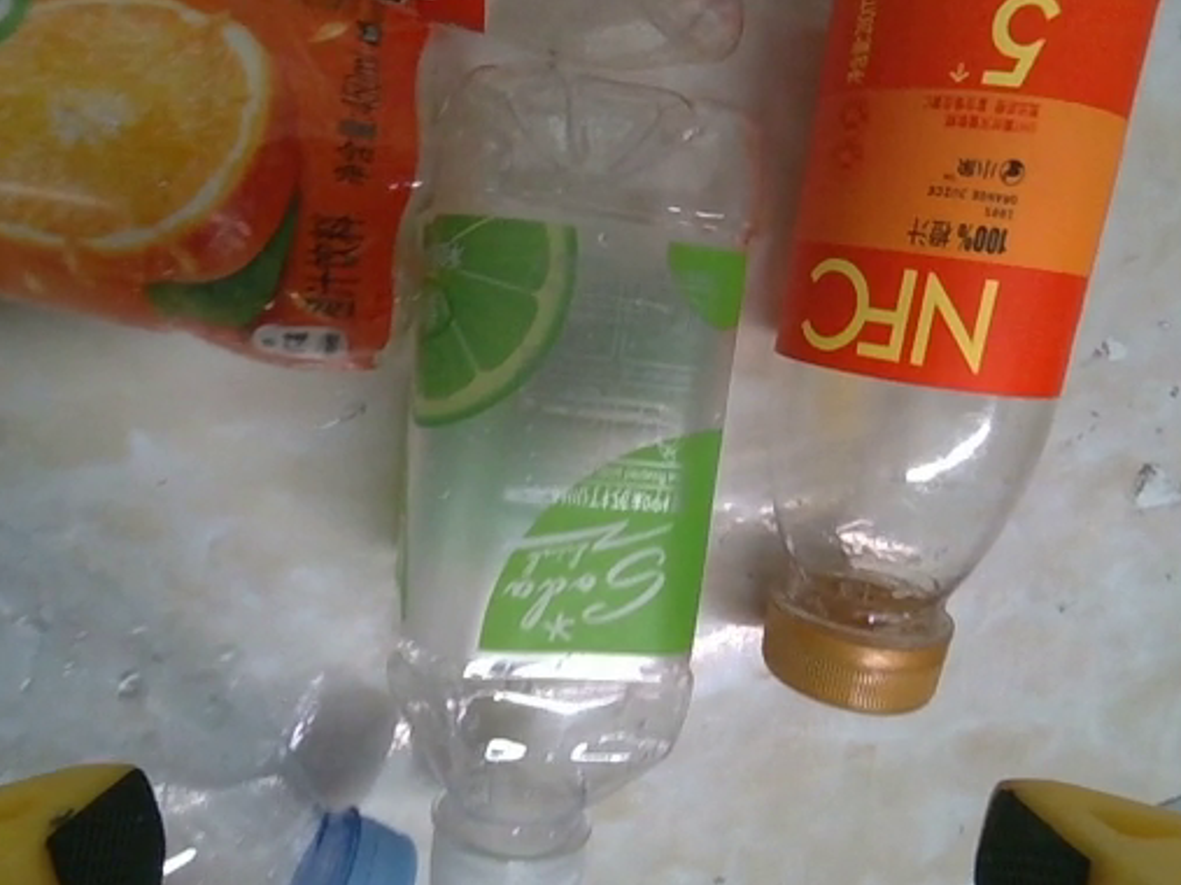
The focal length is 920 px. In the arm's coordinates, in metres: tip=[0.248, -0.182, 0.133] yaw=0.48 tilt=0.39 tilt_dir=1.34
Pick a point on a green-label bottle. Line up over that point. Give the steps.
Green-label bottle: pixel (557, 478)
Going straight down, the gripper lands at: (470, 627)
Offset right in the image ≈ 0.014 m
Offset up in the image ≈ 0.025 m
Image right, in the arm's axes = (cos(yaw), sin(yaw)) = (cos(0.48), sin(0.48)) = (0.887, 0.462)
Image up, in the arm's axes = (-sin(yaw), cos(yaw)) = (-0.462, 0.887)
Move = offset right × image right + offset up × image up = 0.014 × (0.887, 0.462) + 0.025 × (-0.462, 0.887) = (0.001, 0.029) m
Goal = tip + move = (0.248, -0.182) + (0.001, 0.029) = (0.249, -0.153) m
Distance to move = √(0.001² + 0.029²) = 0.029 m
Already lined up (within 0.02 m)? 0.029 ≥ 0.02, so no
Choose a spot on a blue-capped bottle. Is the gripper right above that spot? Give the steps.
Blue-capped bottle: pixel (185, 827)
Going straight down, the gripper lands at: (470, 627)
Offset right in the image ≈ -0.056 m
Offset up in the image ≈ -0.059 m
Image right, in the arm's axes = (cos(yaw), sin(yaw)) = (cos(0.48), sin(0.48)) = (0.887, 0.462)
Image up, in the arm's axes = (-sin(yaw), cos(yaw)) = (-0.462, 0.887)
Move = offset right × image right + offset up × image up = -0.056 × (0.887, 0.462) + (-0.059) × (-0.462, 0.887) = (-0.022, -0.078) m
Goal = tip + move = (0.248, -0.182) + (-0.022, -0.078) = (0.226, -0.260) m
Distance to move = √((-0.022)² + (-0.078)²) = 0.081 m
Lined up (within 0.02 m)? 0.081 ≥ 0.02, so no
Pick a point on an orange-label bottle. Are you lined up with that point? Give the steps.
Orange-label bottle: pixel (951, 266)
Going straight down, the gripper lands at: (470, 627)
Offset right in the image ≈ 0.086 m
Offset up in the image ≈ 0.061 m
Image right, in the arm's axes = (cos(yaw), sin(yaw)) = (cos(0.48), sin(0.48)) = (0.887, 0.462)
Image up, in the arm's axes = (-sin(yaw), cos(yaw)) = (-0.462, 0.887)
Move = offset right × image right + offset up × image up = 0.086 × (0.887, 0.462) + 0.061 × (-0.462, 0.887) = (0.048, 0.094) m
Goal = tip + move = (0.248, -0.182) + (0.048, 0.094) = (0.296, -0.088) m
Distance to move = √(0.048² + 0.094²) = 0.106 m
Lined up (within 0.02 m)? 0.106 ≥ 0.02, so no
